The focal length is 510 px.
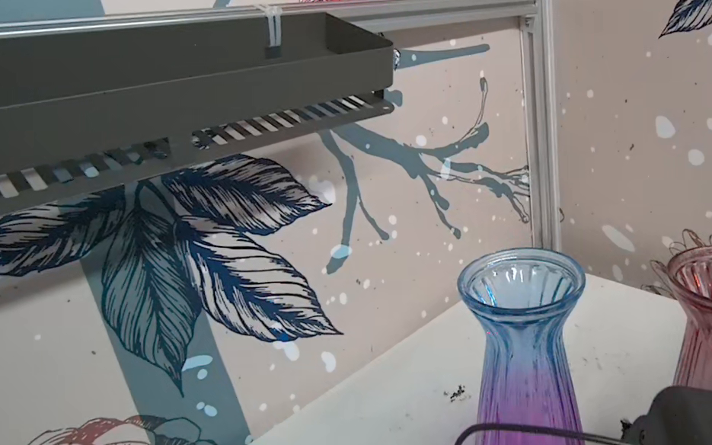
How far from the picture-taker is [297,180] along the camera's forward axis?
0.645 m

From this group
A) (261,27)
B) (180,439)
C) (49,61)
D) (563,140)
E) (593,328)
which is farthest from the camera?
(563,140)

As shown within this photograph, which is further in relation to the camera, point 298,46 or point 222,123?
point 298,46

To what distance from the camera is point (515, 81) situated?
0.817m

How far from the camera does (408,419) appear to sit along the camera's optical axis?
1.975 feet

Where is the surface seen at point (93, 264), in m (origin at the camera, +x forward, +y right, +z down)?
(0.547, -0.225, 0.035)

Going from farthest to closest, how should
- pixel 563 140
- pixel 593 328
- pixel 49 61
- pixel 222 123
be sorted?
pixel 563 140 → pixel 593 328 → pixel 49 61 → pixel 222 123

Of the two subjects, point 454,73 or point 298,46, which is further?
point 454,73

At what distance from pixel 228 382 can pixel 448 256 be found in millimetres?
349

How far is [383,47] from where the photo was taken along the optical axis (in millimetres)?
476

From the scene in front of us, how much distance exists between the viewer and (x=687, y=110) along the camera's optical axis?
62.8 cm

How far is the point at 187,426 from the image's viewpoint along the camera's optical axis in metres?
0.617

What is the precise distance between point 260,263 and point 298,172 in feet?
0.350

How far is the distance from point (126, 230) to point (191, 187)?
0.067m

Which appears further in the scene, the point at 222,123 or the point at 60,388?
the point at 60,388

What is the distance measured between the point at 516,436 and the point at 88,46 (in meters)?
0.438

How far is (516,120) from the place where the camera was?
838 mm

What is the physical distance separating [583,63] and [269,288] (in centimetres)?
55.4

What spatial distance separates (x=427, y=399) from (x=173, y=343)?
27.9cm

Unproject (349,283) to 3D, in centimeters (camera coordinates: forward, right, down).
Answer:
(70.9, 0.0, 7.5)

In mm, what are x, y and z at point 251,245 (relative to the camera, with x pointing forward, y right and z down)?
(627, -106, 23)

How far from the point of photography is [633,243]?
0.771 m

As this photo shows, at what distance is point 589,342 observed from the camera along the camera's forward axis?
2.089ft
